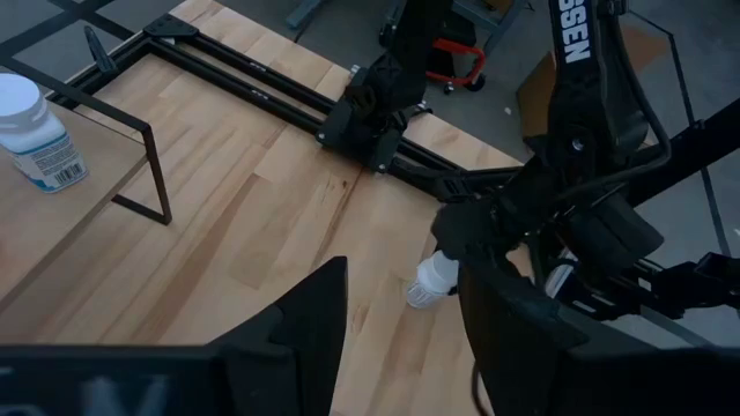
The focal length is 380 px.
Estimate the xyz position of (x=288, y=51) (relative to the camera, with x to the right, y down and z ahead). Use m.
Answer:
(-0.157, -0.299, 0.695)

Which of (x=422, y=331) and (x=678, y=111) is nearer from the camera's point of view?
(x=422, y=331)

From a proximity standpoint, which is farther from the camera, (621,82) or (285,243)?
(285,243)

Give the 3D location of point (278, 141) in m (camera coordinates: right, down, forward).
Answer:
(-0.149, -0.111, 0.590)

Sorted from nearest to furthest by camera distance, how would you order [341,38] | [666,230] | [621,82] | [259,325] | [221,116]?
[259,325] → [621,82] → [221,116] → [341,38] → [666,230]

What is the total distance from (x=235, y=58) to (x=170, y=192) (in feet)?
0.882

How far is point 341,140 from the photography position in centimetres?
59.6

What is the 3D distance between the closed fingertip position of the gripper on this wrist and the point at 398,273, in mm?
438

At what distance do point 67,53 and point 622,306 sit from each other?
6.774 feet

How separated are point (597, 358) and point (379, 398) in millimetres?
444

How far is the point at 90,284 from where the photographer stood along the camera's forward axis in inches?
16.05

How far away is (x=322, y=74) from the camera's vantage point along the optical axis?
2.275 ft

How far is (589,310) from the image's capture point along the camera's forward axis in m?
0.714

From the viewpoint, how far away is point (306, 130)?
24.25 inches

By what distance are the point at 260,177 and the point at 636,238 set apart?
1.503 ft

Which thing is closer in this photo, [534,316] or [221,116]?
[534,316]

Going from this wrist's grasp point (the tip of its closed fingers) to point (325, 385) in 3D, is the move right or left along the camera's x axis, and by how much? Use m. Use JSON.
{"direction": "left", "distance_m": 0.020}

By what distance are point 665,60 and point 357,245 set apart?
13.814ft

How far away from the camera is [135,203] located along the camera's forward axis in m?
0.467

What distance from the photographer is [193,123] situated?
1.825 feet

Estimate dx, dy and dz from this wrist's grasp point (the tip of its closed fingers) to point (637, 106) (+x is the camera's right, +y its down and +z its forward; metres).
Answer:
(0.204, -0.104, 0.189)

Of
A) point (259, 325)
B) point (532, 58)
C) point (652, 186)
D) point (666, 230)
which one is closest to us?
point (259, 325)

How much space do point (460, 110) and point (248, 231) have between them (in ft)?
6.195

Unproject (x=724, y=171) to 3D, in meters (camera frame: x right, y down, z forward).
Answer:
(2.929, -0.334, 3.083)

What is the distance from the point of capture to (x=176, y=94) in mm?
572

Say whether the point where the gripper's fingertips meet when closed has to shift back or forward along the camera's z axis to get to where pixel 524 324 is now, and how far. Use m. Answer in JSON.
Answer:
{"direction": "back", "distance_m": 0.040}

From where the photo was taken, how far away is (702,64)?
354.4cm
